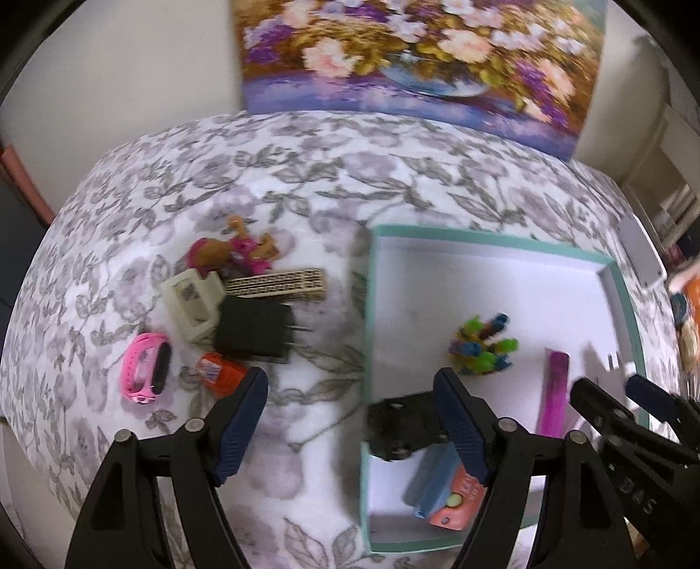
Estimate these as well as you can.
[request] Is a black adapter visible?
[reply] yes
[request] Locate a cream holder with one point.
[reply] 193,302
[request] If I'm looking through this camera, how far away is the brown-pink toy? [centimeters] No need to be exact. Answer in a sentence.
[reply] Judging by eye, the brown-pink toy is 20 centimetres from the camera.
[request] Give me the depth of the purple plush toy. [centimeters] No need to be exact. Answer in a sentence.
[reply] I can't see the purple plush toy here.
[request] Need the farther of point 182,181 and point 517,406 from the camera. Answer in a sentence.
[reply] Seen from the camera, of point 182,181 and point 517,406 the further one is point 182,181.
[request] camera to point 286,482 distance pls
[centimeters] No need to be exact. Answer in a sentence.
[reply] The picture puts point 286,482 at a depth of 15 centimetres.
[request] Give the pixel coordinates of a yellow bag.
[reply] There isn't a yellow bag in this view.
